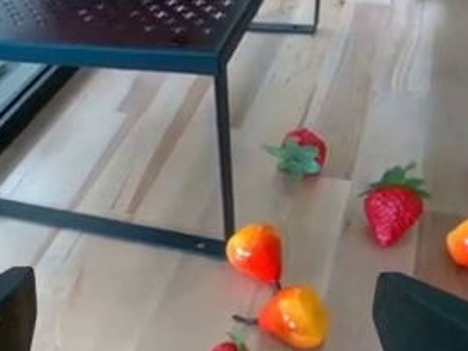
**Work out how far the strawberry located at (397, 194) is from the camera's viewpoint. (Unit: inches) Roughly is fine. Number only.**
13

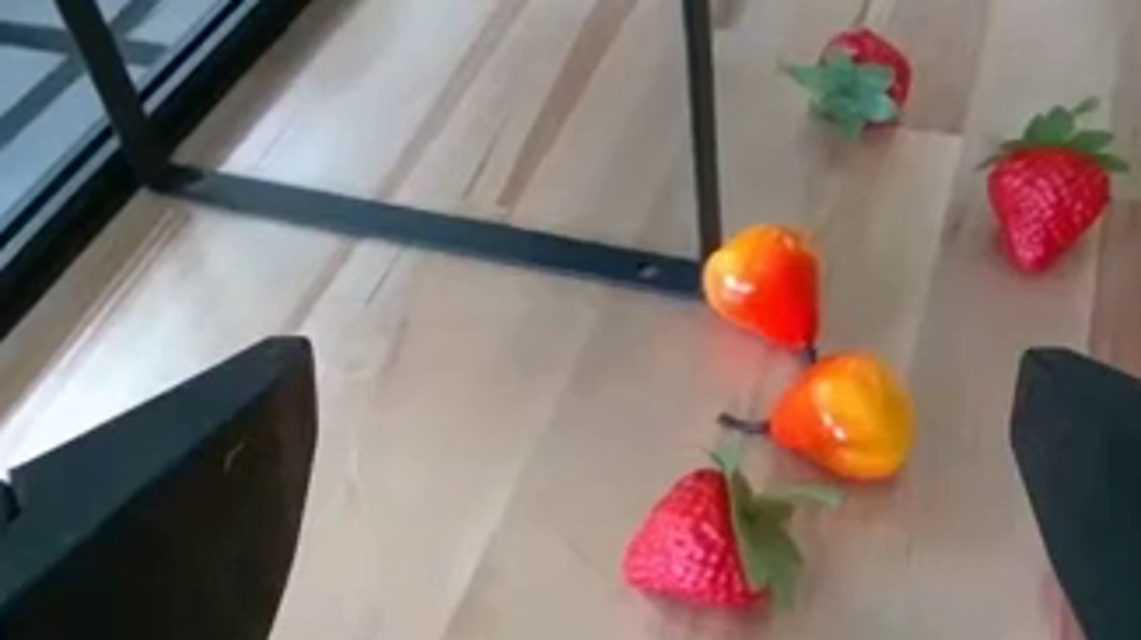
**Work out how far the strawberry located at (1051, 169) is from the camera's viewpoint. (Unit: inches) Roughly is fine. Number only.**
13

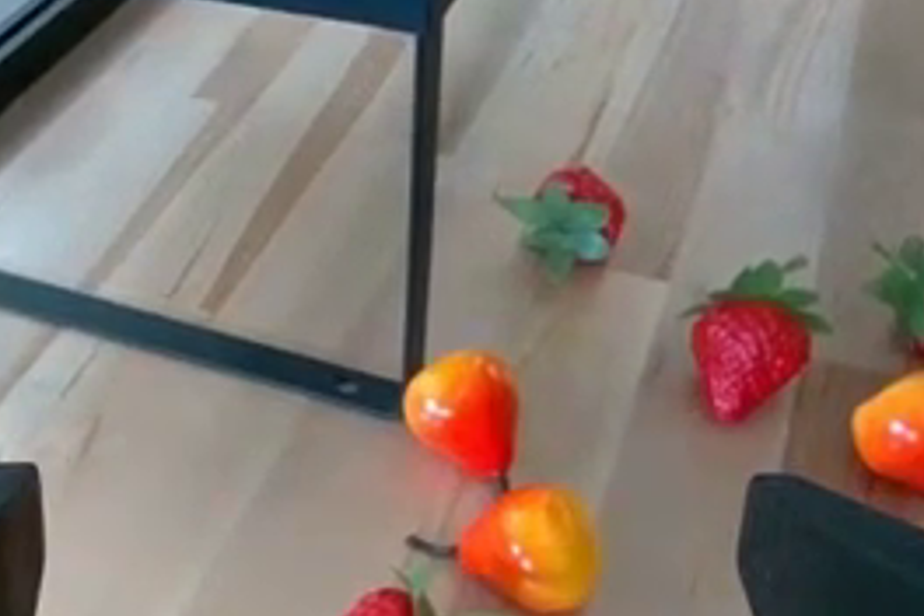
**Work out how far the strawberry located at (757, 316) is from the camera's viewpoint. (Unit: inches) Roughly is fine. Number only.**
13

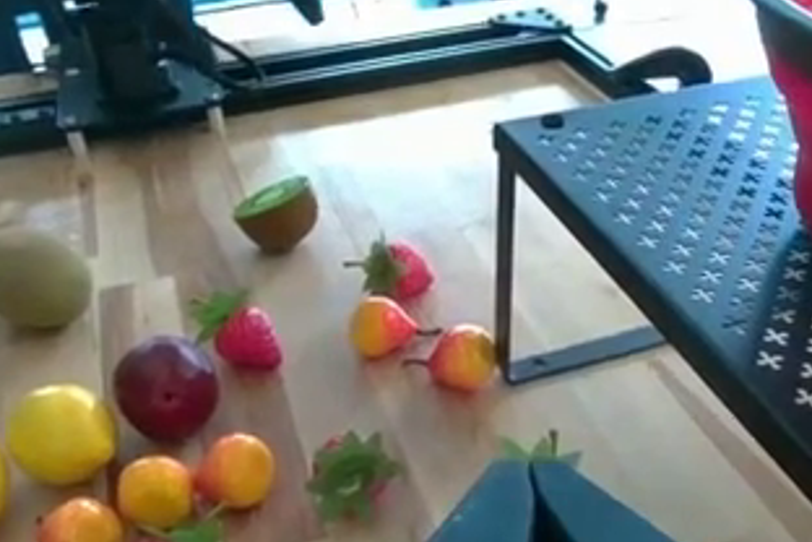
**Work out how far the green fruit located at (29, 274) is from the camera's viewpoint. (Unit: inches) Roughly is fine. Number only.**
18

